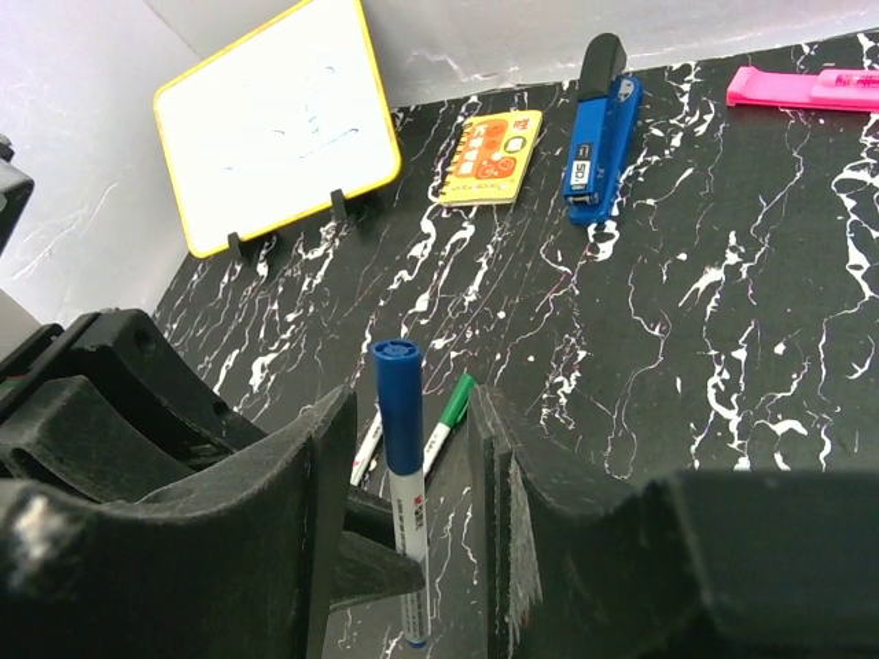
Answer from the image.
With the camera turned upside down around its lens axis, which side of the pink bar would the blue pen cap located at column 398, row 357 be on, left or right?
right
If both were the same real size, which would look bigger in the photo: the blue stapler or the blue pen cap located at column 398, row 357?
the blue pen cap
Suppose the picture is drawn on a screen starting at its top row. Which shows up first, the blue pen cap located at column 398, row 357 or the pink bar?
the pink bar
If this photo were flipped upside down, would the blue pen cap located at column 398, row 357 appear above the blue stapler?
yes
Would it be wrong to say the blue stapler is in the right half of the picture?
no
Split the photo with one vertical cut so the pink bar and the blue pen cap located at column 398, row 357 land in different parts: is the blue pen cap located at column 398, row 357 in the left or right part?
left
